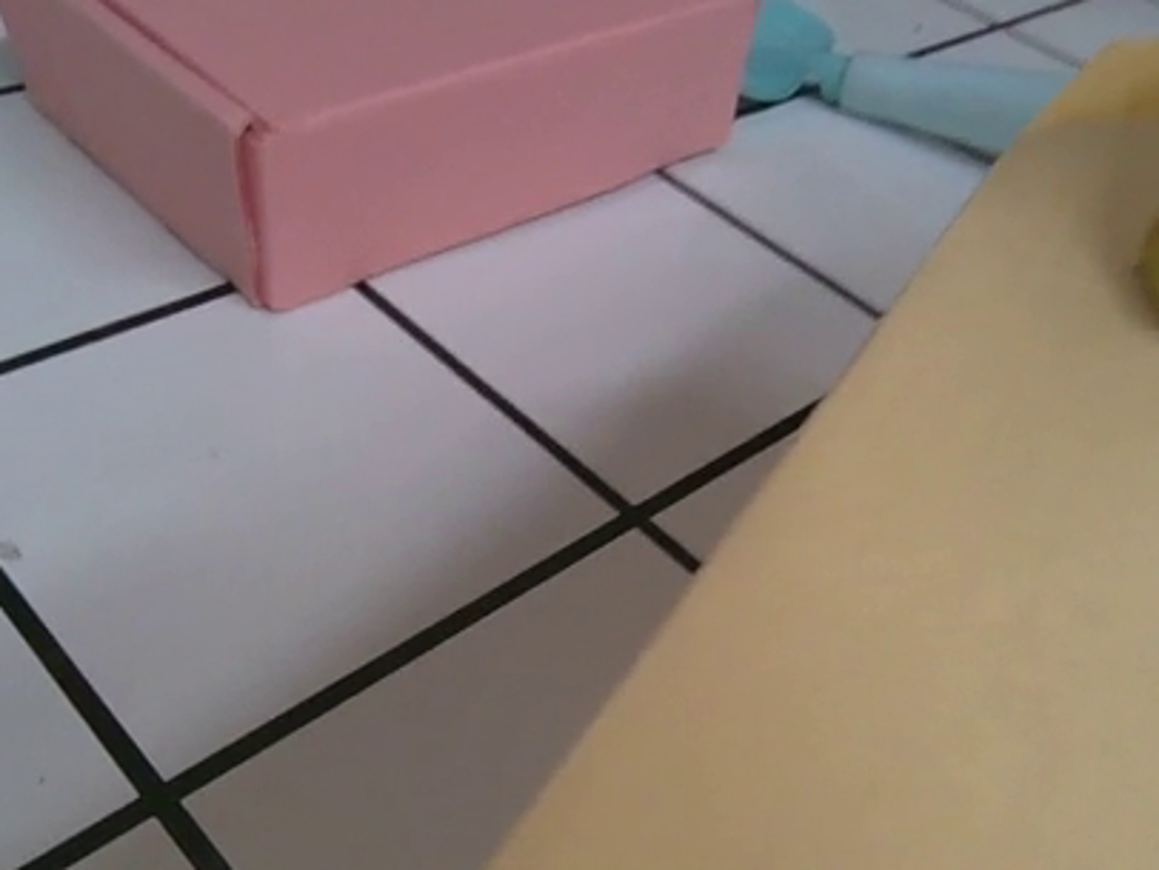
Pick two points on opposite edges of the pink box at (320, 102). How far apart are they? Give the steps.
Actual span ≈ 17.5 cm
Endpoints: (38, 102), (732, 102)
Span in the image = 732 - 38 = 694 px
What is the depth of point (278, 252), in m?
0.228
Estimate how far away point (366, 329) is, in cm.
24.0
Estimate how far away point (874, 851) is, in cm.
6.0
